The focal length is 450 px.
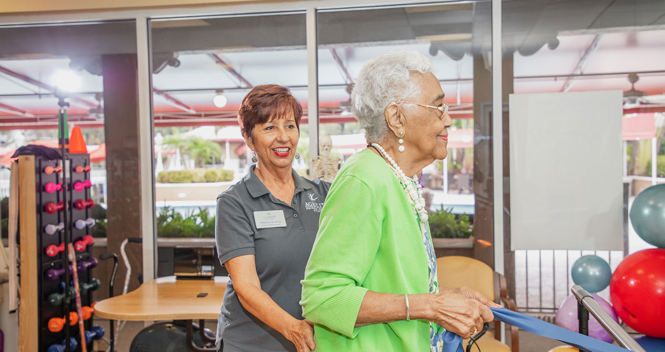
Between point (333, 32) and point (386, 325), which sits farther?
point (333, 32)

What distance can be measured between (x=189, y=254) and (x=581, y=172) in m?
3.01

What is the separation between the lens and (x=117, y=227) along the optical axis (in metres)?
3.94

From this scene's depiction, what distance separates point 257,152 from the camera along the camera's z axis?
73.1 inches

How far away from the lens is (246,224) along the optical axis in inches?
65.9

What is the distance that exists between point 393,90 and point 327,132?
2.54 meters

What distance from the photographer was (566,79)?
3449 mm

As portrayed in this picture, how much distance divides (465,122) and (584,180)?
0.97 metres

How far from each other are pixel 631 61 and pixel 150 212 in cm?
402

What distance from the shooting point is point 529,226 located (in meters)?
3.47

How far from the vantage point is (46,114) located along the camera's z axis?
401 cm

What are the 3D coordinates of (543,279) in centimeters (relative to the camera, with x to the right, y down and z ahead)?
(208, 102, 445)

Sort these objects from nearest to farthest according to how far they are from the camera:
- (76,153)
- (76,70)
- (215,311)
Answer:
(215,311) → (76,153) → (76,70)

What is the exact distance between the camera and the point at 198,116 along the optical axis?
12.7 ft

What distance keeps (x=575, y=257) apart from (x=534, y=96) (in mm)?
1300

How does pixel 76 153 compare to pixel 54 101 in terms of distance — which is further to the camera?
pixel 54 101

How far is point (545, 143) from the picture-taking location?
345cm

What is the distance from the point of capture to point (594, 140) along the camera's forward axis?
3.39 m

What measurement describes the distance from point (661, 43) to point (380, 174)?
11.2 feet

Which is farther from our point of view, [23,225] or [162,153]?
[162,153]

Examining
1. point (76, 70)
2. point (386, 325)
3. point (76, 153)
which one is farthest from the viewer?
point (76, 70)

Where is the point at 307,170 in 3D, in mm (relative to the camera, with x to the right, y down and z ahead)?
(-207, -47, 3725)

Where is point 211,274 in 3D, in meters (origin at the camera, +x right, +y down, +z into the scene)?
(-0.91, 0.74, 3.39)
